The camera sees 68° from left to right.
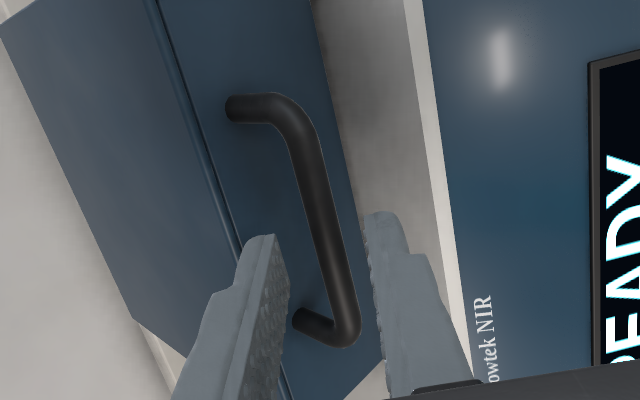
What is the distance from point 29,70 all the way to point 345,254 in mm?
203

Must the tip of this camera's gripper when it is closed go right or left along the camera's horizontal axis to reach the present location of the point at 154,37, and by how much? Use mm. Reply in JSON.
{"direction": "left", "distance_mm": 51}

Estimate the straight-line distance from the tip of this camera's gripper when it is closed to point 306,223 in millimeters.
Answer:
41

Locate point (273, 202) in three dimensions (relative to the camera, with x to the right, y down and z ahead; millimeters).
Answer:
(-18, 1, 178)

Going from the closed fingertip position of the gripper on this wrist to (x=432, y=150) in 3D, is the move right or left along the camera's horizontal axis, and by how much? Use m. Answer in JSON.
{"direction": "right", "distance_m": 0.040}

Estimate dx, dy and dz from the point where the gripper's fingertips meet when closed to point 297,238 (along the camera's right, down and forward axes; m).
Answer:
(-0.011, -0.001, 0.037)

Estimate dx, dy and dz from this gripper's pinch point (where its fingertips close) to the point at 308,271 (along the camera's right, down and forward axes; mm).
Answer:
(-7, 13, 44)

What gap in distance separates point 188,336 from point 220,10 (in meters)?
0.172

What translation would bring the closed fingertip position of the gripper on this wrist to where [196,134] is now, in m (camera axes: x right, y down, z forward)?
(-0.042, -0.037, 0.001)

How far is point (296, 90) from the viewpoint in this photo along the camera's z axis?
0.587 feet

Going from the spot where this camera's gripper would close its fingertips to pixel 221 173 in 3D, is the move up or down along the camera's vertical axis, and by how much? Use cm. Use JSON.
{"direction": "up", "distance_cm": 2.5}

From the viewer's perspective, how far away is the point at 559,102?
171 mm

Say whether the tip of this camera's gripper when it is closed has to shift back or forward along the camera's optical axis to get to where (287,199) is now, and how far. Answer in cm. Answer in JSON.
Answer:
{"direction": "forward", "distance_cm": 3.1}

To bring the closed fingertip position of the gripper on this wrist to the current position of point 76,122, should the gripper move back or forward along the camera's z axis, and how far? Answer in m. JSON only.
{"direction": "forward", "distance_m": 0.077}

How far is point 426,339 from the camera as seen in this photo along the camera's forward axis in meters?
0.089

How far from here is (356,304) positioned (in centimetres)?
16.5

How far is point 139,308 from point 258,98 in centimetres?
21.1

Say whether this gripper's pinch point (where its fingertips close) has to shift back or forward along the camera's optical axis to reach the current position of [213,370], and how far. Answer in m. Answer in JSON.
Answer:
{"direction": "back", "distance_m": 0.058}

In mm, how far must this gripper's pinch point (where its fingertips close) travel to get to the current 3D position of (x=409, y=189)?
53

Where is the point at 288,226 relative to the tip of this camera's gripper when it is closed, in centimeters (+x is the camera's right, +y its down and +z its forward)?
(-1.4, -0.6, 3.3)
